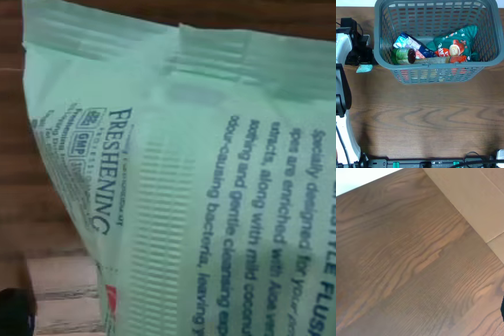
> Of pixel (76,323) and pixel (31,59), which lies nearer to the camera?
Pixel (31,59)
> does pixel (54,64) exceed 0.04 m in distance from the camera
Yes
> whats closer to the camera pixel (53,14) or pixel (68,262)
Pixel (53,14)
